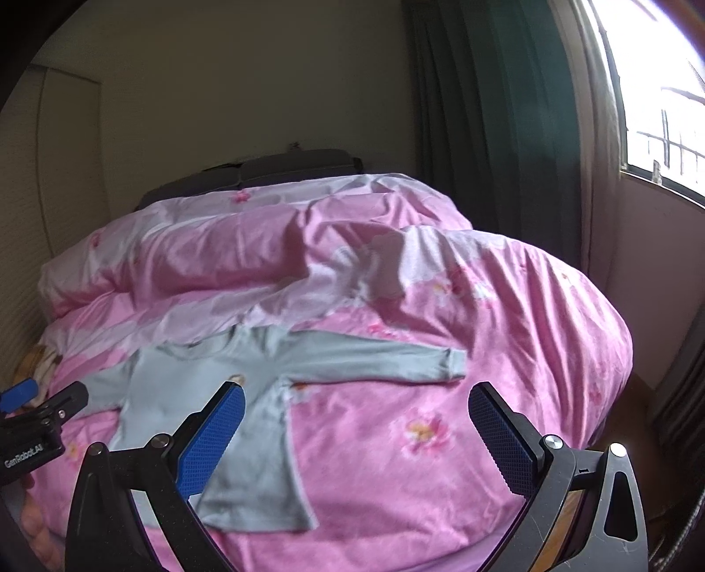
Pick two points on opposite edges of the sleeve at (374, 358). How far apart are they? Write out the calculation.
Real size: about 30.5 cm
Edges: (279, 355), (465, 361)
Size in pixels = sqrt((465 - 279)^2 + (361 - 355)^2) = 186 px
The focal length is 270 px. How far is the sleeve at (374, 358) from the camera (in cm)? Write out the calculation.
Depth = focal length * real size / size in pixels = 270 * 30.5 / 186 = 44.3 cm
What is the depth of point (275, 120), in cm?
183.4
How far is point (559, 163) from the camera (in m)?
0.938
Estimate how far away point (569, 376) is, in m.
0.343
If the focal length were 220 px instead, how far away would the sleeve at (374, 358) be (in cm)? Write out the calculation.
Depth = focal length * real size / size in pixels = 220 * 30.5 / 186 = 36.1 cm
